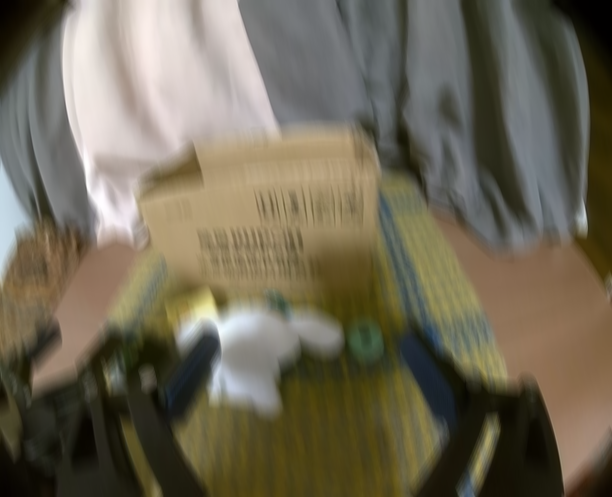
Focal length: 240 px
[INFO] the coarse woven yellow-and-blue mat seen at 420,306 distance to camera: 23.9 cm
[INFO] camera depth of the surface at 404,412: 16.0 cm
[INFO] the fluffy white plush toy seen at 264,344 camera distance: 17.0 cm
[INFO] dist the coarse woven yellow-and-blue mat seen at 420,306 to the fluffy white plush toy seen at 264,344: 17.2 cm
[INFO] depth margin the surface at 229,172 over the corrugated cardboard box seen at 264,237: 10.6 cm
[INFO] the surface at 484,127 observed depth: 29.6 cm
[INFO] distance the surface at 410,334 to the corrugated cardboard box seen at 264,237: 14.4 cm
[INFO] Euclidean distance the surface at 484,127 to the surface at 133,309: 66.3 cm
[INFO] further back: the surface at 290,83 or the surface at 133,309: the surface at 290,83
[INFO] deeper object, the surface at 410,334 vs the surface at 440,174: the surface at 440,174
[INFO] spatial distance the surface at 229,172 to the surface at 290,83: 20.1 cm
